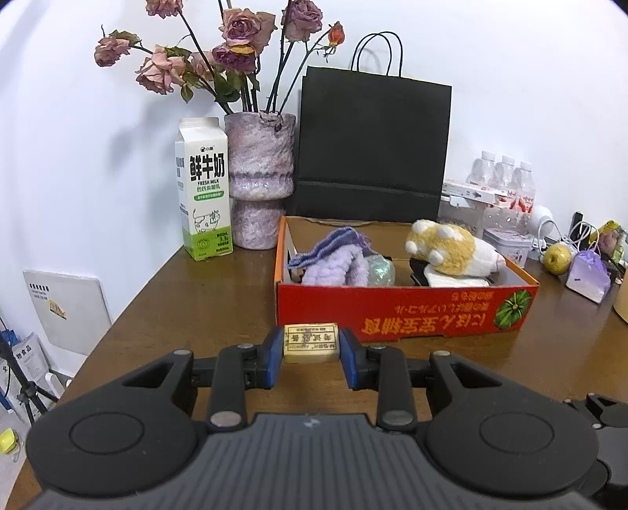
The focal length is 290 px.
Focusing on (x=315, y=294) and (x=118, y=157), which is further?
(x=118, y=157)

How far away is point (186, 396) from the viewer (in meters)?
0.08

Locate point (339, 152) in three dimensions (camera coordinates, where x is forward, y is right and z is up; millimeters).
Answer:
(460, 44, 180)

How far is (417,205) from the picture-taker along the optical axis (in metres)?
0.49

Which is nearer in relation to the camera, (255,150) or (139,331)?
(139,331)

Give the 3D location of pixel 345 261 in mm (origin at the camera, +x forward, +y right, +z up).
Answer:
(319, 36, 0)

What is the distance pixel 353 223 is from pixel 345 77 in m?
0.25

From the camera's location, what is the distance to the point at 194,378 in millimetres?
90

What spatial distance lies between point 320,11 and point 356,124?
0.20 meters

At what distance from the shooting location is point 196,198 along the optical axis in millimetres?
429

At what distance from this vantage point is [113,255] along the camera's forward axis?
0.65 m

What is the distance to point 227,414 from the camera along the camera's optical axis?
0.06 meters

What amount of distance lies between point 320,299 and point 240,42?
34.0 cm

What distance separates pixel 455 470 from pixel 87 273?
3.043 feet

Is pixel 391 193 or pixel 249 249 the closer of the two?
pixel 391 193

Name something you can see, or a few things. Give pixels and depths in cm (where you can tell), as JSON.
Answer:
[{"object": "plush toy", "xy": [451, 247], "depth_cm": 31.1}, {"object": "milk carton", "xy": [204, 188], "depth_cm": 43.1}, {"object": "purple pouch", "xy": [589, 275]}, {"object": "small tan eraser", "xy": [311, 342], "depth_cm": 14.3}, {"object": "black paper bag", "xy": [373, 145], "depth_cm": 45.3}, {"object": "red cardboard box", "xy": [404, 314], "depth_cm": 28.9}]

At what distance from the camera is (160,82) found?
29.8 centimetres

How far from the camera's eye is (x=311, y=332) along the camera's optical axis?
0.15 meters
